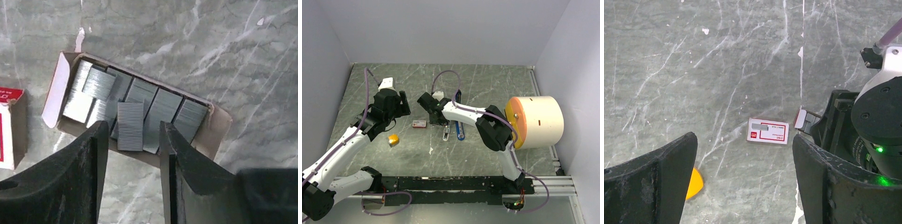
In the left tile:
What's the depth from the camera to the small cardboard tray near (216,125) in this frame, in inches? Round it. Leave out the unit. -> 6
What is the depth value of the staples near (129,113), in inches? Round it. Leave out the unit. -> 6
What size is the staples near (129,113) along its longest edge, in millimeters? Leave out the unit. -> 25
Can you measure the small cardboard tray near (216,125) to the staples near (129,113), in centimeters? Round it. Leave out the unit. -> 4
